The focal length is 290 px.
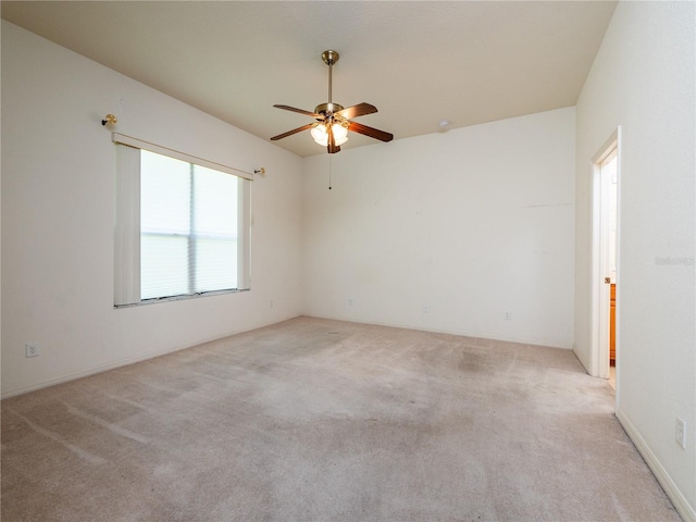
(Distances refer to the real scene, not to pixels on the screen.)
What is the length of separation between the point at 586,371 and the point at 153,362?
4.42 metres

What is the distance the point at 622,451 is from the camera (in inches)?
67.5

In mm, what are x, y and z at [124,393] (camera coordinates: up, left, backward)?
(-1093, 1849, -2438)

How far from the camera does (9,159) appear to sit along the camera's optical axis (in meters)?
2.33

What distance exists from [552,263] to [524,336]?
1.01 m

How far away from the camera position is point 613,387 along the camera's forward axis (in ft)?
8.38

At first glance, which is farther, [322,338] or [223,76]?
[322,338]

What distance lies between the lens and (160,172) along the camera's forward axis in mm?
3383

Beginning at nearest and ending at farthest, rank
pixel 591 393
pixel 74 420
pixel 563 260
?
pixel 74 420 < pixel 591 393 < pixel 563 260

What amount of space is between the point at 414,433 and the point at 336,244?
3.73 meters

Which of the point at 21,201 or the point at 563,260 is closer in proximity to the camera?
the point at 21,201

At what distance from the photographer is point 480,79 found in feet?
10.0

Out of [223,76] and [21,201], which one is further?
[223,76]

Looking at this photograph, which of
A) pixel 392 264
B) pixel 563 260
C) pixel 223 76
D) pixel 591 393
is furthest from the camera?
pixel 392 264

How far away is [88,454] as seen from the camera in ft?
5.54

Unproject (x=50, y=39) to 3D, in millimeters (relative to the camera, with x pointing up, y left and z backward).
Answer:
(1890, 2540, -2516)

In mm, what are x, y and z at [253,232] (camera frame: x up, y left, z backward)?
(449, 1465, -4586)

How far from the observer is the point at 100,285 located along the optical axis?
9.42 feet

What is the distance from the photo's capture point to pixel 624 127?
78.9 inches

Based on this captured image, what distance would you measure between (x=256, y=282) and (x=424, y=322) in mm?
2691

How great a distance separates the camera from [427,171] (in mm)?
4469

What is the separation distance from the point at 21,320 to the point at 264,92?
3074 millimetres

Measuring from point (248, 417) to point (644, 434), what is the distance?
7.98 ft
